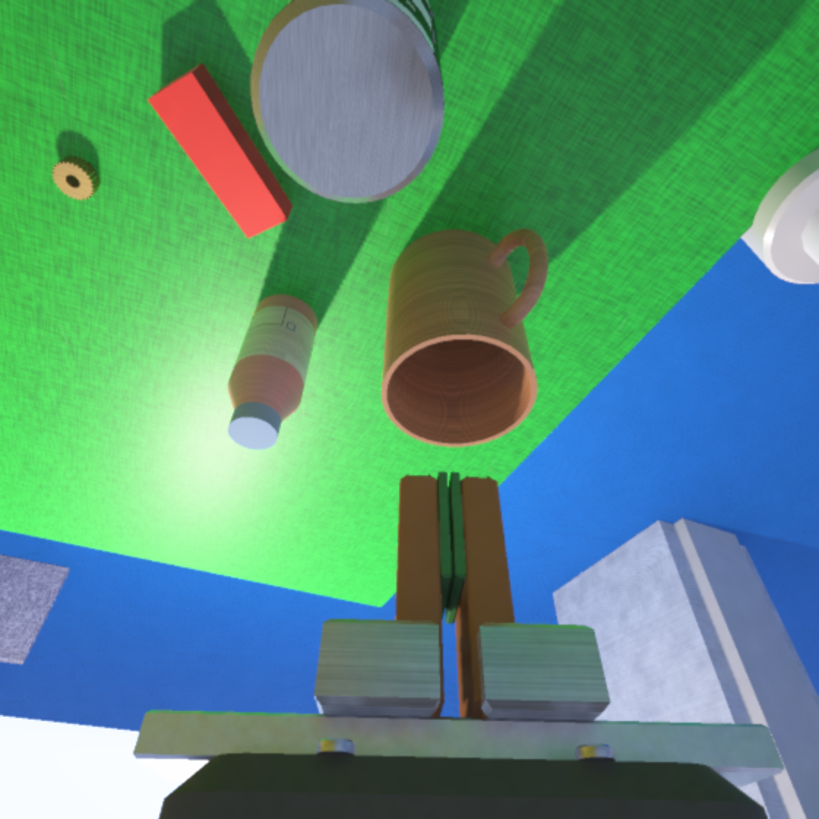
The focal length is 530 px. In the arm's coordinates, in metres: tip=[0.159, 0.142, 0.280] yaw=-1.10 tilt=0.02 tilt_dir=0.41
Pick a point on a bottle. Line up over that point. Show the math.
Bottle: at (271, 370)
Spot straight below the gripper: (427, 111)
Gap right in the image ~ -0.092 m
Gap up in the image ~ -0.128 m
Image right, in the arm's axes = (cos(yaw), sin(yaw)) = (cos(-1.10), sin(-1.10)) = (0.454, -0.891)
Image up, in the arm's axes = (-sin(yaw), cos(yaw)) = (0.891, 0.454)
Move = gap right * image right + gap up * image up = -0.092 * (0.454, -0.891) + (-0.128) * (0.891, 0.454) = (-0.156, 0.024) m
New position = tip + move = (0.159, 0.142) + (-0.156, 0.024) = (0.003, 0.166) m
Length of the move = sqrt((-0.156)**2 + 0.024**2) = 0.158 m
Lined up already (within 0.02 m)? 0.158 >= 0.02, so no
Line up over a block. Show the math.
Block: at (221, 151)
Spot straight below the gripper: (427, 111)
Gap right in the image ~ -0.115 m
Gap up in the image ~ -0.019 m
Image right, in the arm's axes = (cos(yaw), sin(yaw)) = (cos(-1.10), sin(-1.10)) = (0.454, -0.891)
Image up, in the arm's axes = (-sin(yaw), cos(yaw)) = (0.891, 0.454)
Move = gap right * image right + gap up * image up = -0.115 * (0.454, -0.891) + (-0.019) * (0.891, 0.454) = (-0.069, 0.094) m
New position = tip + move = (0.159, 0.142) + (-0.069, 0.094) = (0.090, 0.236) m
Length of the move = sqrt((-0.069)**2 + 0.094**2) = 0.117 m
Lined up already (within 0.02 m)? 0.117 >= 0.02, so no
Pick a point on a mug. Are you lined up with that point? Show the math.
Mug: at (459, 304)
Spot straight below the gripper: (427, 111)
Gap right in the image ~ 0.021 m
Gap up in the image ~ -0.070 m
Image right, in the arm's axes = (cos(yaw), sin(yaw)) = (cos(-1.10), sin(-1.10)) = (0.454, -0.891)
Image up, in the arm's axes = (-sin(yaw), cos(yaw)) = (0.891, 0.454)
Move = gap right * image right + gap up * image up = 0.021 * (0.454, -0.891) + (-0.070) * (0.891, 0.454) = (-0.053, -0.050) m
New position = tip + move = (0.159, 0.142) + (-0.053, -0.050) = (0.106, 0.092) m
Length of the move = sqrt((-0.053)**2 + (-0.050)**2) = 0.073 m
Lined up (within 0.02 m)? 0.073 >= 0.02, so no
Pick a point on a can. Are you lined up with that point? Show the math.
Can: at (350, 94)
Spot straight below the gripper: (427, 111)
Gap right in the image ~ -0.032 m
Gap up in the image ~ 0.036 m
Image right, in the arm's axes = (cos(yaw), sin(yaw)) = (cos(-1.10), sin(-1.10)) = (0.454, -0.891)
Image up, in the arm's axes = (-sin(yaw), cos(yaw)) = (0.891, 0.454)
Move = gap right * image right + gap up * image up = -0.032 * (0.454, -0.891) + 0.036 * (0.891, 0.454) = (0.018, 0.045) m
New position = tip + move = (0.159, 0.142) + (0.018, 0.045) = (0.177, 0.187) m
Length of the move = sqrt(0.018**2 + 0.045**2) = 0.048 m
Lined up (within 0.02 m)? 0.048 >= 0.02, so no
